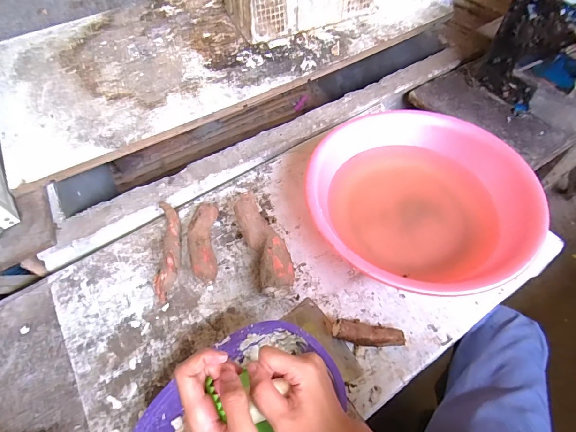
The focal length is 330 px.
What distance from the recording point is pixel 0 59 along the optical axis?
3.475 ft

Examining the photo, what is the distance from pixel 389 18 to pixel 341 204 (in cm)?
79.7

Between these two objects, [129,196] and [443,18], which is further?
[443,18]

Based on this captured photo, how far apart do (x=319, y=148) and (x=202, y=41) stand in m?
0.686

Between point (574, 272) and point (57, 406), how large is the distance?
1.637 metres

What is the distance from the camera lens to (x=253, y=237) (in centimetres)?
65.0

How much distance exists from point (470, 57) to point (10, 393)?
1.360 metres

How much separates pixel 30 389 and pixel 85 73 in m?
0.866

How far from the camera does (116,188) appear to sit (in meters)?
1.517

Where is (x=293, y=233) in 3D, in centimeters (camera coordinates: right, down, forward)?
(1.2, 3.7, 69.9)

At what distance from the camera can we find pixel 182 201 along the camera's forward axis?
0.777m

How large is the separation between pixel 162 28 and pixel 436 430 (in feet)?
4.354

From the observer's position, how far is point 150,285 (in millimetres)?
646

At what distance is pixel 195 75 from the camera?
3.173 ft

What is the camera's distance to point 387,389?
52.5 cm

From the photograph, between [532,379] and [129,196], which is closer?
[532,379]

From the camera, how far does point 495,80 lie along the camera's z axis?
0.852 meters

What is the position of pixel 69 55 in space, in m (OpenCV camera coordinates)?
(-0.704, -0.518, 1.064)

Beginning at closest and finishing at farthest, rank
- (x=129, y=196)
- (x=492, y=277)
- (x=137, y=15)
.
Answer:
(x=492, y=277) < (x=129, y=196) < (x=137, y=15)

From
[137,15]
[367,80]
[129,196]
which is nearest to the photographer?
[129,196]

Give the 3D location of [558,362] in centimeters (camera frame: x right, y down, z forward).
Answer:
(98.0, 53.0, 119.6)

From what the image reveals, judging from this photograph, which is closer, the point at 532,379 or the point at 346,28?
the point at 532,379

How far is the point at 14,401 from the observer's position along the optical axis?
1.784 ft
